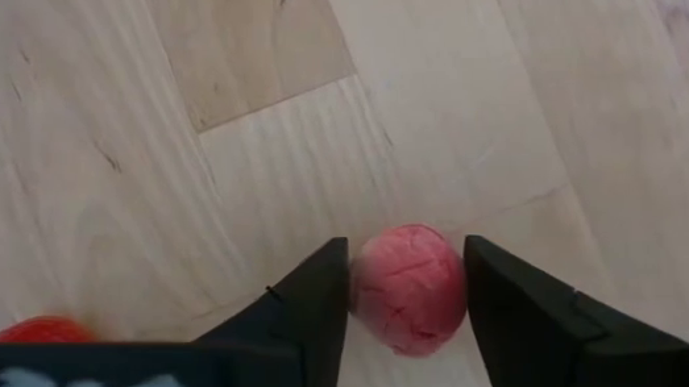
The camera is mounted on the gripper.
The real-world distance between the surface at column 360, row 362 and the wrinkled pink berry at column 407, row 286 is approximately 3.6 cm.
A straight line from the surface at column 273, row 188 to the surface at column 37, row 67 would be 7.2 cm long.
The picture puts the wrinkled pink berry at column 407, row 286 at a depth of 9.5 cm.
